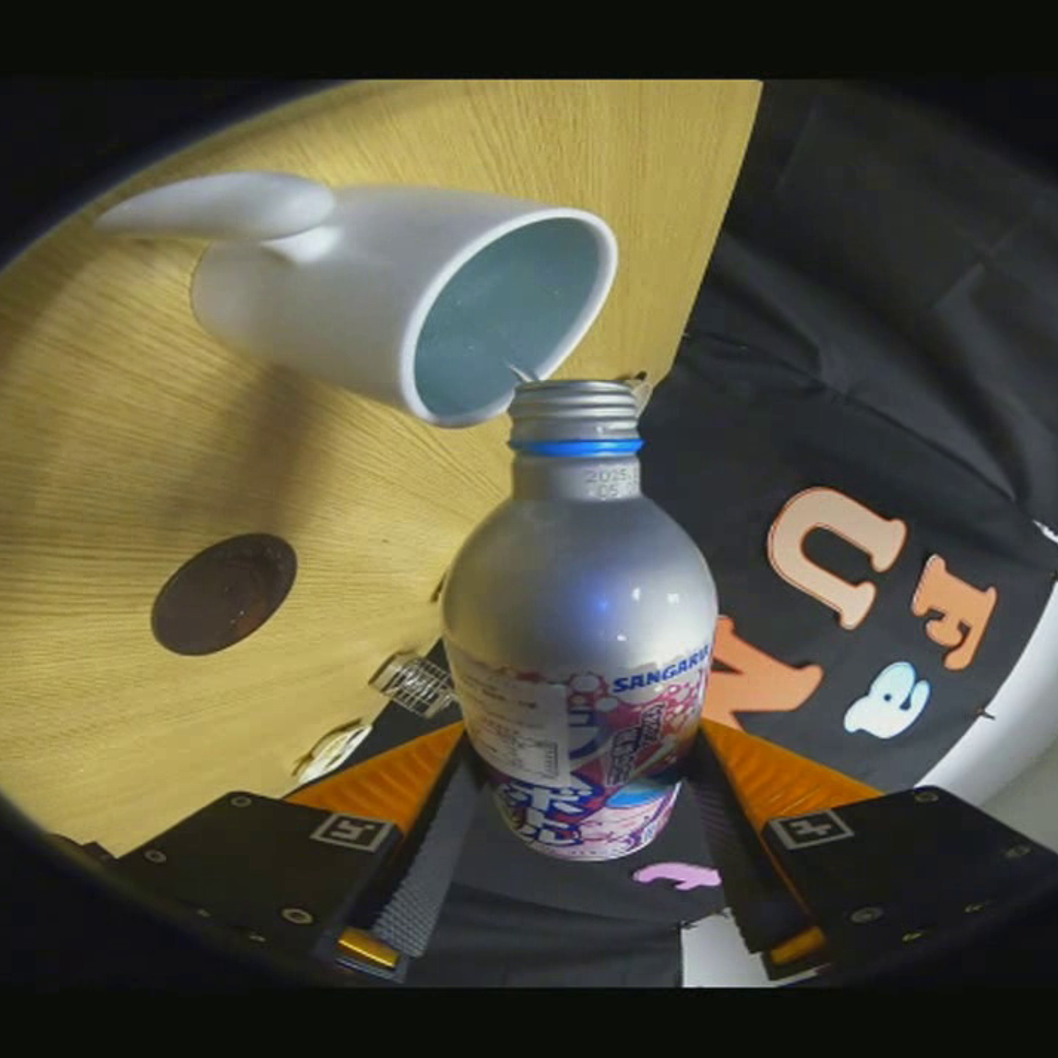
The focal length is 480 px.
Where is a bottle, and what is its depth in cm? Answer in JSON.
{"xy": [580, 588], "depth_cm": 9.3}
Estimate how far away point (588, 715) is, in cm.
9.8
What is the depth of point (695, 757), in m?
0.127
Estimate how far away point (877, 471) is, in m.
0.785
